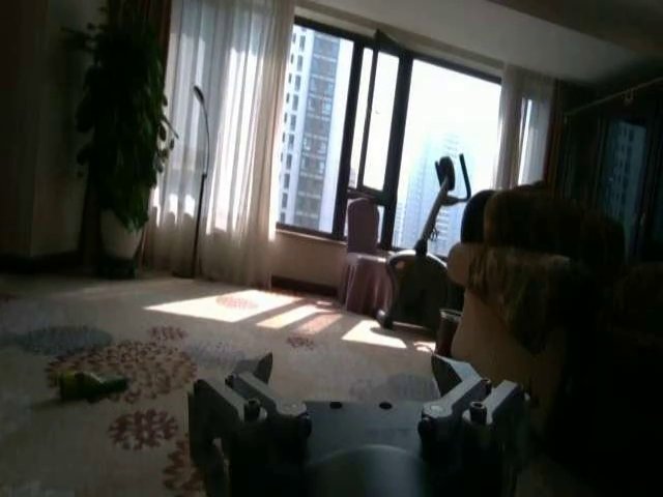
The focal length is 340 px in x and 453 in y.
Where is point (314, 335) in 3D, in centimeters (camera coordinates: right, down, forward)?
(-14.8, 43.8, 237.6)

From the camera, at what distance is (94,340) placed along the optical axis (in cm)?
164.8

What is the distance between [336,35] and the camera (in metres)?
3.853

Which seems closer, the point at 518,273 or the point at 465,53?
the point at 518,273

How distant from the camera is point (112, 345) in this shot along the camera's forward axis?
162.1 centimetres

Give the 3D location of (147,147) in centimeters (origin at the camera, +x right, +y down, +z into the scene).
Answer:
(-153.0, -64.5, 274.0)

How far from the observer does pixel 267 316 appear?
2590 millimetres

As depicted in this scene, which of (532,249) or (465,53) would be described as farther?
(465,53)

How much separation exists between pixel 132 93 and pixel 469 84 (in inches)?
141.45

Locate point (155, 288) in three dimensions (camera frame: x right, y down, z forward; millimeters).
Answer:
(-1439, 213, 2698)

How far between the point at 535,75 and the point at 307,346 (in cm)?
373.5

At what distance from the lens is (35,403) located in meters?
1.134

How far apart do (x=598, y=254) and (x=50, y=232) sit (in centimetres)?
386.2

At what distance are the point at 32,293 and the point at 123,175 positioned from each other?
87.3 centimetres

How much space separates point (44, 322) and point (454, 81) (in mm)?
4173

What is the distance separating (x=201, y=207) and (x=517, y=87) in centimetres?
374.1

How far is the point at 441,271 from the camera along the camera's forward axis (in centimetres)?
307.6

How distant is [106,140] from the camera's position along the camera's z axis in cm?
258.3

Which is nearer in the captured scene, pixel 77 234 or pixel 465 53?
pixel 77 234

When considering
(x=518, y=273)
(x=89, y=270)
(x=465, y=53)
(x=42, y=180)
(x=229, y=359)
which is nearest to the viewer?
(x=518, y=273)

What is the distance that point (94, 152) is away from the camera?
8.756 feet

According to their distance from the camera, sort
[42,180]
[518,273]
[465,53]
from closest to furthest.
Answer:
[518,273] → [42,180] → [465,53]

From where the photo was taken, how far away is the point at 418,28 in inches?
141.62
